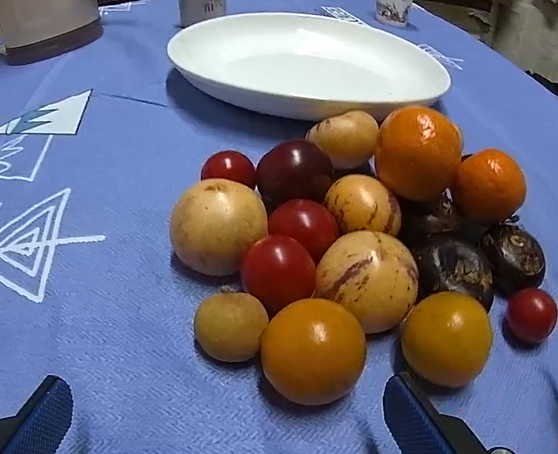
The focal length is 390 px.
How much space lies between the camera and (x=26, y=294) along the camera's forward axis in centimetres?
16.0

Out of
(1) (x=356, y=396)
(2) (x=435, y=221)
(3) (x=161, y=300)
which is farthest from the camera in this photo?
(2) (x=435, y=221)

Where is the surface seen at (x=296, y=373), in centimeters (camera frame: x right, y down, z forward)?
(0.6, 4.7, 11.9)

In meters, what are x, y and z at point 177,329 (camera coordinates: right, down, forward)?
(-0.042, 0.043, 0.155)

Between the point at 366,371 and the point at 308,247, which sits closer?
the point at 366,371

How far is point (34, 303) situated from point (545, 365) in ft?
0.831

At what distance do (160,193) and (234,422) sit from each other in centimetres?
14.0

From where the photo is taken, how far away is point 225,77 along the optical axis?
1.103 feet

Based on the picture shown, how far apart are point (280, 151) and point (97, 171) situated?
126 millimetres

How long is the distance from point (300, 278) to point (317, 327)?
0.029 m

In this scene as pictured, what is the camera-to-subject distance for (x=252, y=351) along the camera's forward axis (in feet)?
0.455

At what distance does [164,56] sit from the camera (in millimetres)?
388

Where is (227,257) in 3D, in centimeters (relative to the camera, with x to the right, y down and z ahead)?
(-2.2, 1.3, 16.2)

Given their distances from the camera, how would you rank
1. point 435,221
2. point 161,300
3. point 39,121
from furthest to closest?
point 39,121 > point 435,221 > point 161,300

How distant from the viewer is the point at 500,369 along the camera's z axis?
148mm

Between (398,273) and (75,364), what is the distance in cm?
13.8

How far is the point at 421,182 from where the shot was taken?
0.575ft

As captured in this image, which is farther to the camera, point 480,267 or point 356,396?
point 480,267

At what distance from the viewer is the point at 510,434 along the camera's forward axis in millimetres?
125

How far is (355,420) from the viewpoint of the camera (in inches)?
5.16

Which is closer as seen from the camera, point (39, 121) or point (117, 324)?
point (117, 324)

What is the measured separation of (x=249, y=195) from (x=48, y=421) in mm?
122

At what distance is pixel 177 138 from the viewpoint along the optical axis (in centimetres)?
26.4
